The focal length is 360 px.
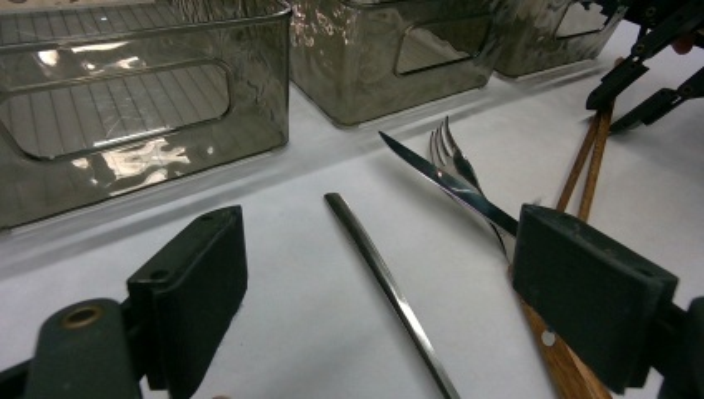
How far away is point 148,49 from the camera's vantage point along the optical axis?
0.136 metres

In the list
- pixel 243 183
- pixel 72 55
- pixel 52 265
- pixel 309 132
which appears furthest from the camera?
pixel 309 132

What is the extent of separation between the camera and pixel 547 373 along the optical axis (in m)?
0.138

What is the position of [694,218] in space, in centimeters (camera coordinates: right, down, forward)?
(20.4, 1.1, 21.2)

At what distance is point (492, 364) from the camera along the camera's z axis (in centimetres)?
13.8

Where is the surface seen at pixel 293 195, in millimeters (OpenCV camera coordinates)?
(-31, -2, 189)

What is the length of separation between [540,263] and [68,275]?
0.557ft

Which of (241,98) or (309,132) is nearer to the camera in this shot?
(241,98)

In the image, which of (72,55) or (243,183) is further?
(243,183)

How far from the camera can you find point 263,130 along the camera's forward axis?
196mm

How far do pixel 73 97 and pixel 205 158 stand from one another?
0.341 feet

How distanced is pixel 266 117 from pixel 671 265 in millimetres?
224

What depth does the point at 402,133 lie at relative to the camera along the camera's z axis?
0.787 feet

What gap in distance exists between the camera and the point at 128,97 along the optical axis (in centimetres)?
22.1

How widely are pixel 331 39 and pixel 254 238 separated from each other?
12.0cm

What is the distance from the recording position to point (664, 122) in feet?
0.963

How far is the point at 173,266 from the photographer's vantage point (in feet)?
0.214

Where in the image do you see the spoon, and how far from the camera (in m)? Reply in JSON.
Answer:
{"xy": [386, 288], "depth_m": 0.155}
